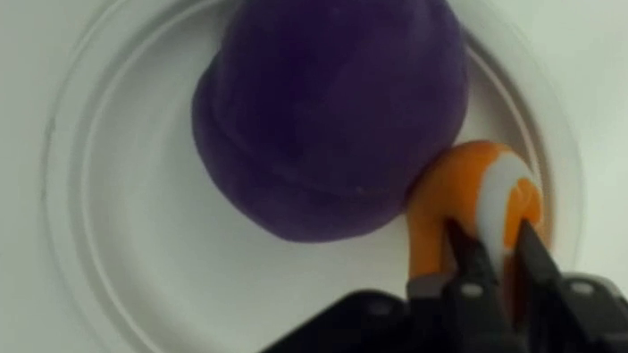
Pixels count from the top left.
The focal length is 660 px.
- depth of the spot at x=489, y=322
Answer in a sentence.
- The camera is separated from the spot at x=489, y=322 by 4.4 inches.
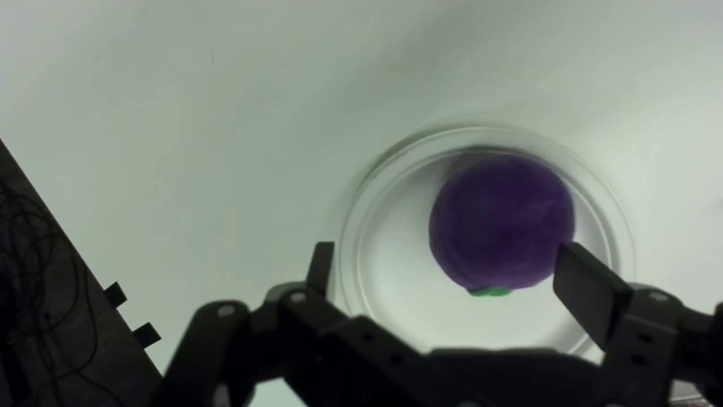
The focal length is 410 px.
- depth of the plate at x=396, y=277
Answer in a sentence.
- The camera is separated from the plate at x=396, y=277 by 11.3 inches.
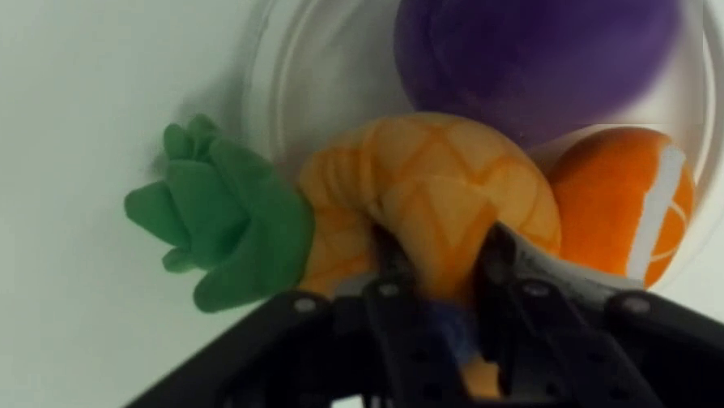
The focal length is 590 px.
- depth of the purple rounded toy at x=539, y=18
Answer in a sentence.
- The camera is separated from the purple rounded toy at x=539, y=18 by 6.4 inches.
